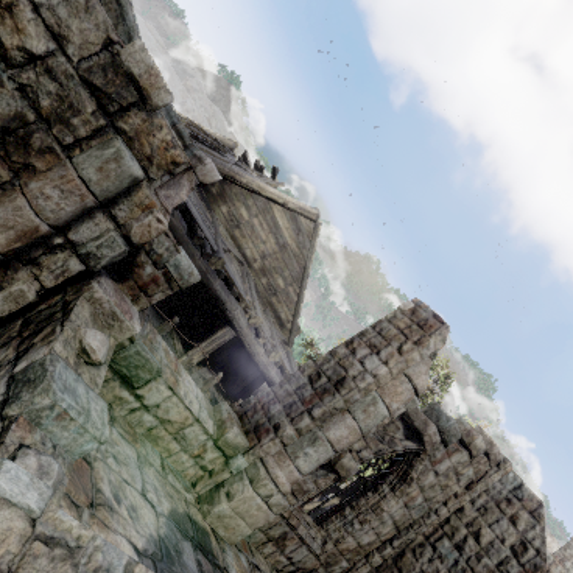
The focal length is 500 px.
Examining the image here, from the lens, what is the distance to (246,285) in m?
15.6

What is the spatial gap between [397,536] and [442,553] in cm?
112

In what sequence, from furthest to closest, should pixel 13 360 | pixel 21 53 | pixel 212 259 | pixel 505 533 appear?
pixel 212 259, pixel 505 533, pixel 13 360, pixel 21 53

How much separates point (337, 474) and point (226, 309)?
6.11 meters

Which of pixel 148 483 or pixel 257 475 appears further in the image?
pixel 257 475

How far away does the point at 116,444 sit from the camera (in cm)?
674

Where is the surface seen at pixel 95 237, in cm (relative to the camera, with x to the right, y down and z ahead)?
(-193, -48, 538)

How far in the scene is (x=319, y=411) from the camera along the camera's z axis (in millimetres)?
8703

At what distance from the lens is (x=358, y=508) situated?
11.2m

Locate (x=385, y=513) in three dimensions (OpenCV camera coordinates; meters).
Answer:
(2.35, 5.33, 11.17)

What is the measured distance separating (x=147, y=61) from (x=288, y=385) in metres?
6.27

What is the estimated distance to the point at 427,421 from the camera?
10.6 m

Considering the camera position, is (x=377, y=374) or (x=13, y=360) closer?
(x=13, y=360)

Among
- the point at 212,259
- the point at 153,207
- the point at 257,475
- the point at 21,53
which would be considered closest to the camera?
the point at 21,53

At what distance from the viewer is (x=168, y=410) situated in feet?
25.9

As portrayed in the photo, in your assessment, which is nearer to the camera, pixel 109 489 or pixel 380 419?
pixel 109 489

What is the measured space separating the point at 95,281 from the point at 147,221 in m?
0.87

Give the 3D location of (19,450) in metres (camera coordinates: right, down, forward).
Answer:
(-1.97, 1.24, 3.83)

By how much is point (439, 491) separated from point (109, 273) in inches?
373

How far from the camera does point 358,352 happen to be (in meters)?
9.44

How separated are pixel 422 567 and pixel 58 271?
1046cm

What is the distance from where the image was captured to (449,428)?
34.6 feet

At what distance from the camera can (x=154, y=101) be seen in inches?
198
